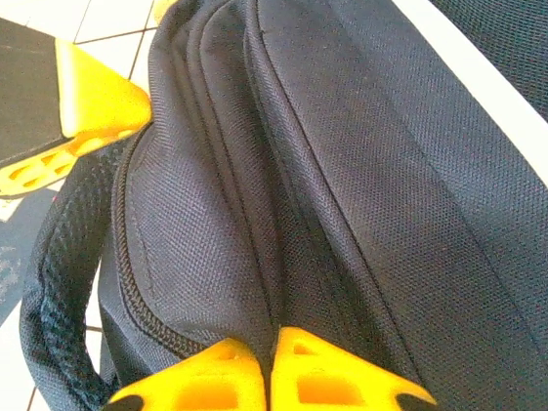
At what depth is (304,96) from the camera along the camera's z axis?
0.11 m

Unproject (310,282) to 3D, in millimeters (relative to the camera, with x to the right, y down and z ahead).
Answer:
(9, 20, 102)

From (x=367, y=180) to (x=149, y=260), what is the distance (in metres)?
0.06

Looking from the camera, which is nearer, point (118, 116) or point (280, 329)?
point (280, 329)

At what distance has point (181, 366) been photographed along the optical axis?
7.2cm

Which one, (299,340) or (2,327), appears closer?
(299,340)

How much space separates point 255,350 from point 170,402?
0.066 feet

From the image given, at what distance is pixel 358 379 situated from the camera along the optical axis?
0.225 ft

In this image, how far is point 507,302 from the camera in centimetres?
9.2

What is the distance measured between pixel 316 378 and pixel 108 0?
20.22 inches

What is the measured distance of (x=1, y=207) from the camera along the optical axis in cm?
33.0

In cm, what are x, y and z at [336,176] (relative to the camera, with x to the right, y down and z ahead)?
(1.6, -0.8, 10.2)

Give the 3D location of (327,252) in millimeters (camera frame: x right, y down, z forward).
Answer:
(14, 12, 103)

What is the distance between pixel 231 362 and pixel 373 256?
0.140 feet

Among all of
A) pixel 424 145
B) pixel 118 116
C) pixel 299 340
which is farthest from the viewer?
pixel 118 116

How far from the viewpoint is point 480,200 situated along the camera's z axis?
96 mm

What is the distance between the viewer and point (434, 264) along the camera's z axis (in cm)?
9.5

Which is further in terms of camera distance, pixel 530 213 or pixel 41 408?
pixel 41 408

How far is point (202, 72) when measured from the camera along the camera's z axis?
0.380 feet

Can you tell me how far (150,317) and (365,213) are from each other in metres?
0.06

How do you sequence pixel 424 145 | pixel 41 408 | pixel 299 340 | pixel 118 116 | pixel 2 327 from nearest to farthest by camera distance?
pixel 299 340
pixel 424 145
pixel 118 116
pixel 41 408
pixel 2 327

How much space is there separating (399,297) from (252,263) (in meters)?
0.04

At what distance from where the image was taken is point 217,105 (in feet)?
0.36
